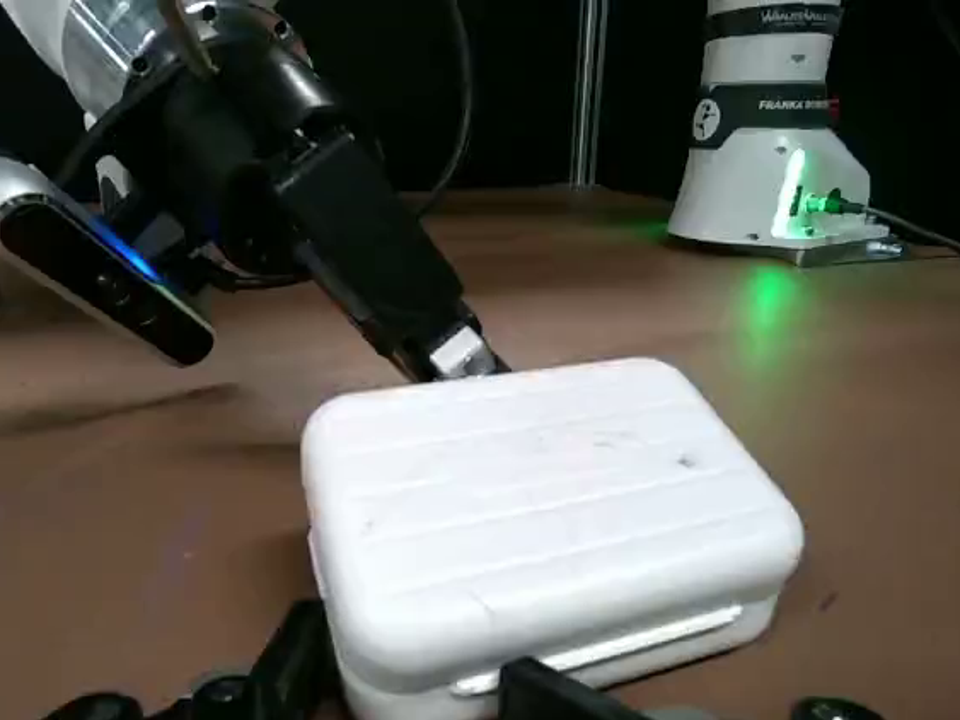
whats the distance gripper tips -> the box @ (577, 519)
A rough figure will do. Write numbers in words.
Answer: two inches
